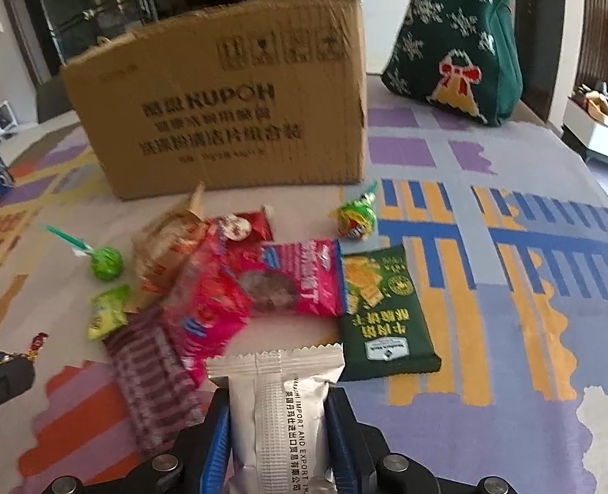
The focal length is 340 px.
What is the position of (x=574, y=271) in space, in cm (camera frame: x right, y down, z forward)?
(20.1, 0.7, 19.7)

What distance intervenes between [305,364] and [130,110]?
231 millimetres

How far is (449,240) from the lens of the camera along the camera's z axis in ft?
0.736

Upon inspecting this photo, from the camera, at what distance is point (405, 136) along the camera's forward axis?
0.339 meters

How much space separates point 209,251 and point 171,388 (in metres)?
0.071

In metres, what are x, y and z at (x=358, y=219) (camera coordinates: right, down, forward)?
(0.034, -0.018, 0.216)

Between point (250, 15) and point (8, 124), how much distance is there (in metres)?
2.242

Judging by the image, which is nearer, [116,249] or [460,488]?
[460,488]

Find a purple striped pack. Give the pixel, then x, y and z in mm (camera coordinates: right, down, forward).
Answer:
[152,389], at (-76, 70, 150)

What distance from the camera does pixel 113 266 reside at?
0.219 m

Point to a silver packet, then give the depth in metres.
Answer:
[282, 423], 0.090 metres

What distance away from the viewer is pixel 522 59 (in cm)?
242.6

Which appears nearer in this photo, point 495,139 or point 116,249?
point 116,249

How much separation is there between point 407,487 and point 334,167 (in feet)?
0.769

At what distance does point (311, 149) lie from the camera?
0.831 feet

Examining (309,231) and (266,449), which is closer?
(266,449)

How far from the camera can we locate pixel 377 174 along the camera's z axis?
11.30 inches

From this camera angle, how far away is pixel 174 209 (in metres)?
0.208

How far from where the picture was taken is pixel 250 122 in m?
0.238
